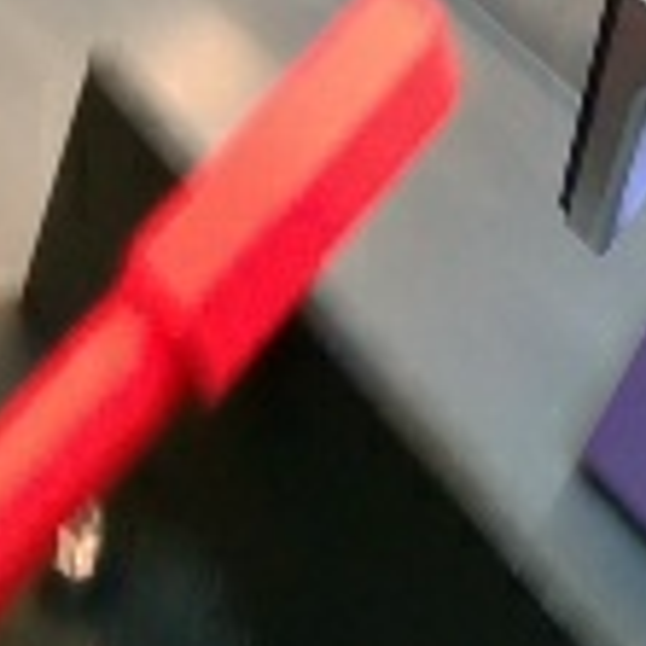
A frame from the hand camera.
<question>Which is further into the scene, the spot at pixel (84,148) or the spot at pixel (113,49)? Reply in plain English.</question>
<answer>The spot at pixel (113,49) is the more distant one.</answer>
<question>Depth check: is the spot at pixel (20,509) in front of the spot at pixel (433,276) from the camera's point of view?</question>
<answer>Yes</answer>
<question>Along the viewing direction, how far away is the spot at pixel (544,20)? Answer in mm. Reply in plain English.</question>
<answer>Estimated at 538 mm.</answer>
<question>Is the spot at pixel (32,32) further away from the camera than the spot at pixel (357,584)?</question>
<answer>Yes</answer>
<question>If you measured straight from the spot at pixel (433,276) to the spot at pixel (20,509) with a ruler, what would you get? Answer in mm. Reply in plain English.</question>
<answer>My estimate is 191 mm.</answer>
